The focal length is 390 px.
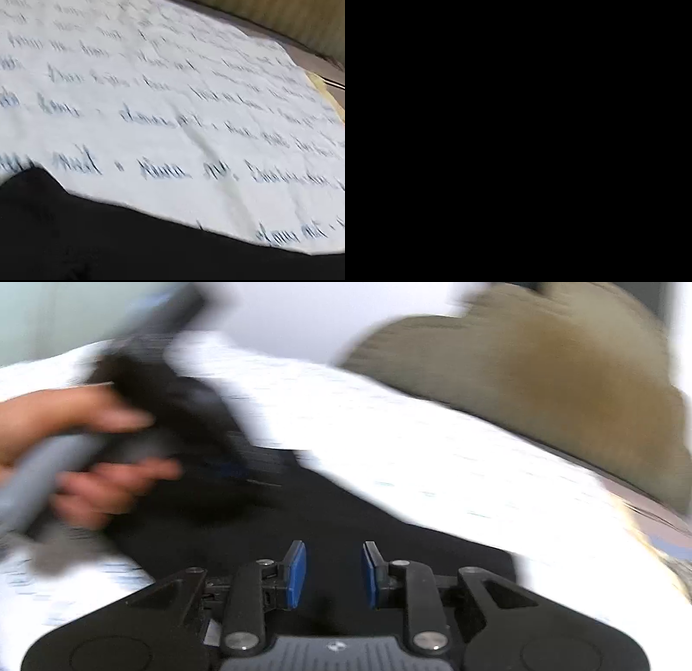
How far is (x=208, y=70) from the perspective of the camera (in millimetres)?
531

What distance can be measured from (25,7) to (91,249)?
0.38 metres

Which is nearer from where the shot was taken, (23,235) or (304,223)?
(23,235)

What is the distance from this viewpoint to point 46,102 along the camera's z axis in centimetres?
29.7

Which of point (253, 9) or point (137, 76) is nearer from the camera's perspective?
point (137, 76)

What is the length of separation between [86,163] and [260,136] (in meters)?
0.23

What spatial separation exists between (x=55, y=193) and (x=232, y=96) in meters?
0.33

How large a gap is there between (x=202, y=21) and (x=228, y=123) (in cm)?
42.3

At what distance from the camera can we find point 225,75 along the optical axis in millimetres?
549

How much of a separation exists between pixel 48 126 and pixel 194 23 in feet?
1.71

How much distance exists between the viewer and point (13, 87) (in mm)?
293

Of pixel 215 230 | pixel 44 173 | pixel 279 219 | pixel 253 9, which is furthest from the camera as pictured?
pixel 253 9

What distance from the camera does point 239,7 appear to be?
1343mm

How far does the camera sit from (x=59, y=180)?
0.755ft

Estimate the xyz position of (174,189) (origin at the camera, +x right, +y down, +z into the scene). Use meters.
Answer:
(0.002, 0.034, 0.278)

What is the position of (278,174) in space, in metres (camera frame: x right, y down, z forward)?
(0.104, 0.029, 0.375)

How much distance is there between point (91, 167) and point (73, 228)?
6.9 centimetres

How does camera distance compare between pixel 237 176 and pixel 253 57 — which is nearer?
pixel 237 176

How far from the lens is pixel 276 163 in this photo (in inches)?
15.43

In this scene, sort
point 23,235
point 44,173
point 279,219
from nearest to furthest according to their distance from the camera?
point 23,235 → point 44,173 → point 279,219

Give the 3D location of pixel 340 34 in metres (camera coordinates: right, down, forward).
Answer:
(0.798, -0.516, 1.679)

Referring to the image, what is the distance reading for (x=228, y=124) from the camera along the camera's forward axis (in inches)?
16.12

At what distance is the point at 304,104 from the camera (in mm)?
671
